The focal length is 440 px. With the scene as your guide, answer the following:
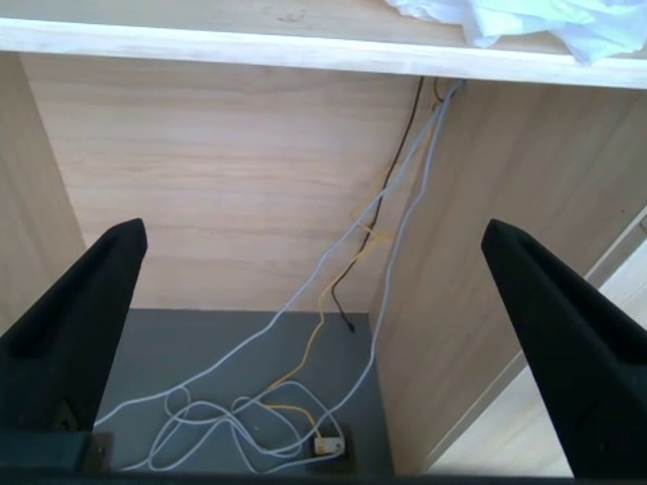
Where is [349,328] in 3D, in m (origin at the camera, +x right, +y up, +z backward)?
(0.071, -0.239, -1.213)

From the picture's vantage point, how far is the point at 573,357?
0.310 ft

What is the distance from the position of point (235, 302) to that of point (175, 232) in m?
0.288

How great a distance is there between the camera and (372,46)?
27.5 centimetres

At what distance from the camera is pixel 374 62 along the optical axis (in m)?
0.287

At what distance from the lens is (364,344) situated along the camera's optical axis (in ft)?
3.915

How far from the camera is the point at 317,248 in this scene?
106.5cm

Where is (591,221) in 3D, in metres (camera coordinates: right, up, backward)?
(0.277, 0.021, -0.484)

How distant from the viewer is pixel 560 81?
308 millimetres

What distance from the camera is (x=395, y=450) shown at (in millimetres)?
1008

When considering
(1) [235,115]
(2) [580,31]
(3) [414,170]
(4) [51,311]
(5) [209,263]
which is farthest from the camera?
(5) [209,263]

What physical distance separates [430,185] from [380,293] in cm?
39.0

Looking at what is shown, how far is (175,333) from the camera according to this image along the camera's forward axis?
1.133m

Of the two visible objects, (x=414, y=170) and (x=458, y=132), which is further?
(x=414, y=170)

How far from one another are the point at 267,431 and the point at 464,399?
0.502 m

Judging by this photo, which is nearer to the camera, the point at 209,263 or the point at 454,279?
the point at 454,279

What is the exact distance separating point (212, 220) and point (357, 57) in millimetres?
749

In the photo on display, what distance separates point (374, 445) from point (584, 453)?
1050 millimetres

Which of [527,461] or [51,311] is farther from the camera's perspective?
[527,461]

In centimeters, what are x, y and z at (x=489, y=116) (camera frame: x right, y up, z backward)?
(24.3, 18.3, -67.5)

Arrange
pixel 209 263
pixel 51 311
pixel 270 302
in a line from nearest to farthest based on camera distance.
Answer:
pixel 51 311 → pixel 209 263 → pixel 270 302

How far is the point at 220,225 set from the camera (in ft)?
3.244

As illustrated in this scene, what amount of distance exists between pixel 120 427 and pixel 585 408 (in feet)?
3.603
